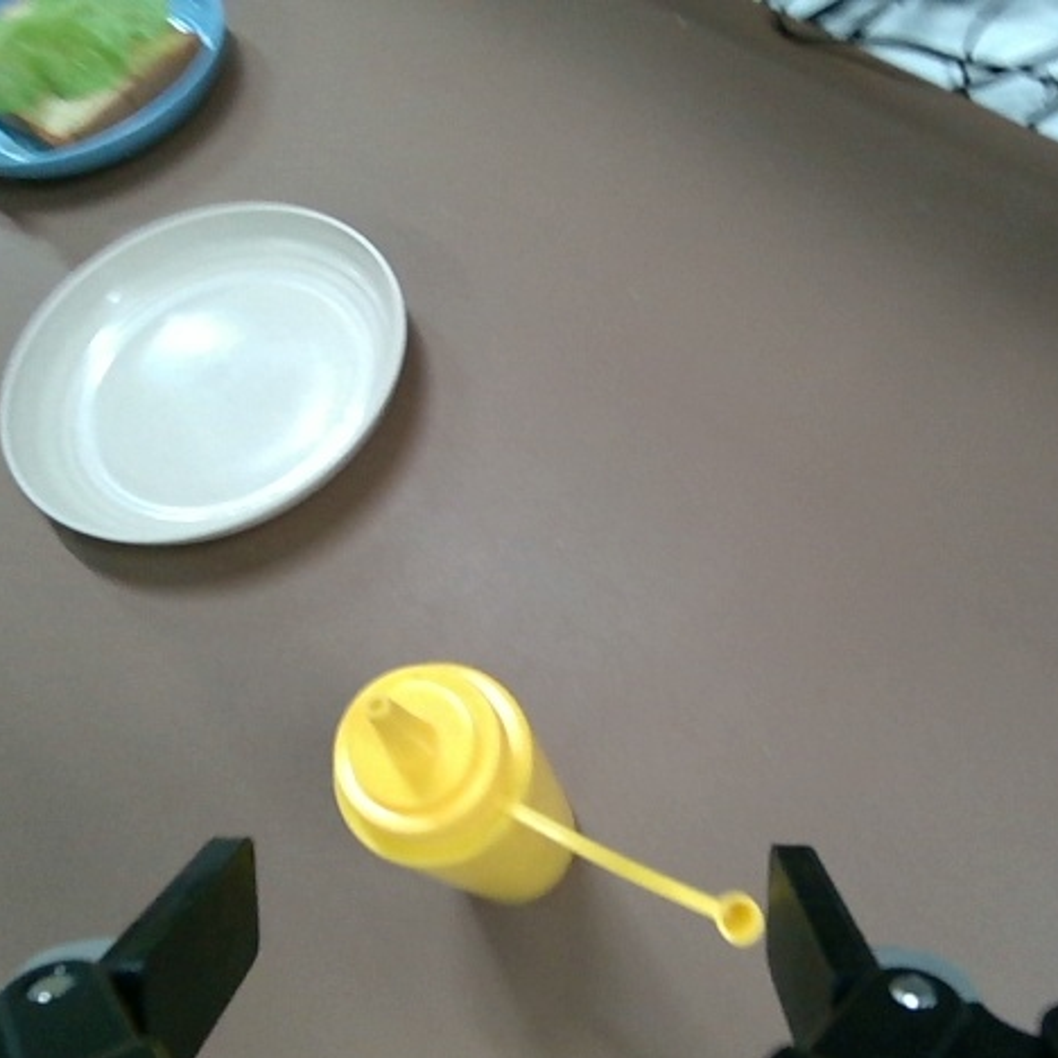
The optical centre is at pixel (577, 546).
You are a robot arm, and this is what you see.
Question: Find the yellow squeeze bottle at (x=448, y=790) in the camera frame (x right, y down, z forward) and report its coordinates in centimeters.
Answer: (-2.7, 5.2, 18.5)

